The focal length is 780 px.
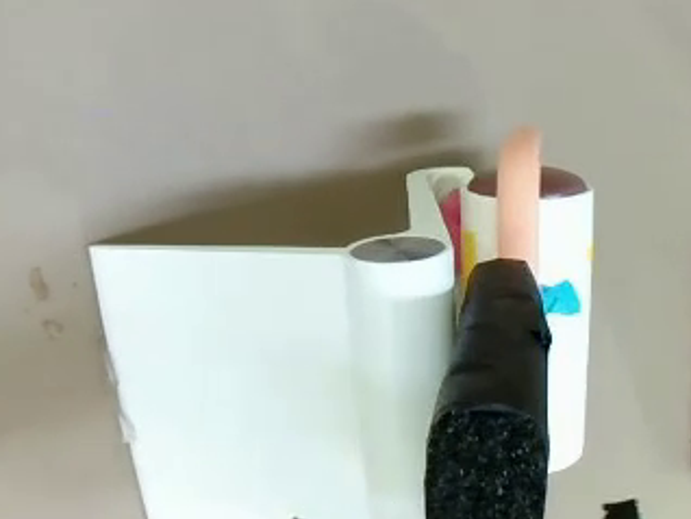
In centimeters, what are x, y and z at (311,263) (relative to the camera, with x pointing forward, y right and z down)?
(19.6, -0.8, 0.1)

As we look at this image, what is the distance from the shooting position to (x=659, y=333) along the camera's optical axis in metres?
0.38

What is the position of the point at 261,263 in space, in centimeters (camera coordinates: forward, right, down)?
(20.2, -2.2, 0.1)

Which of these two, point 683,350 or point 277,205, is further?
point 683,350

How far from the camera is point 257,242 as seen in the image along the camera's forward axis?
9.99 inches

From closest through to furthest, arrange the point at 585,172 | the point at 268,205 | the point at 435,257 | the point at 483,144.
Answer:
1. the point at 435,257
2. the point at 268,205
3. the point at 483,144
4. the point at 585,172

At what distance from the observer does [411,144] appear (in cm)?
27.8

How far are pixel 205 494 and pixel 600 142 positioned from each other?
22.0 centimetres

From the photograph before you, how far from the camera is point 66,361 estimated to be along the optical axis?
9.00 inches

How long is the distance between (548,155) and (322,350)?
0.16 metres

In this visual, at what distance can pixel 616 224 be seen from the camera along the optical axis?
0.34 metres

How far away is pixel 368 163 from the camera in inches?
10.64

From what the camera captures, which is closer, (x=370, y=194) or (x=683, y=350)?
(x=370, y=194)

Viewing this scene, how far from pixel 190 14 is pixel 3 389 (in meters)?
0.12

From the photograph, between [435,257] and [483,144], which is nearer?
[435,257]

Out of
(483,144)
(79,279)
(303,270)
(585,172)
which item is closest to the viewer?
(303,270)

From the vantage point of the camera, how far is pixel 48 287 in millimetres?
222

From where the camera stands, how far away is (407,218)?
0.28 meters

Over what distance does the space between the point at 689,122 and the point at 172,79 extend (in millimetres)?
256

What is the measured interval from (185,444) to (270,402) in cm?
3.7

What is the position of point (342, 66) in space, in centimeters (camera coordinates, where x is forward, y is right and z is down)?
(25.7, -0.2, -6.5)

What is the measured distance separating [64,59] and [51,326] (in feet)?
0.26

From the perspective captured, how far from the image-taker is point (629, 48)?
1.071 ft
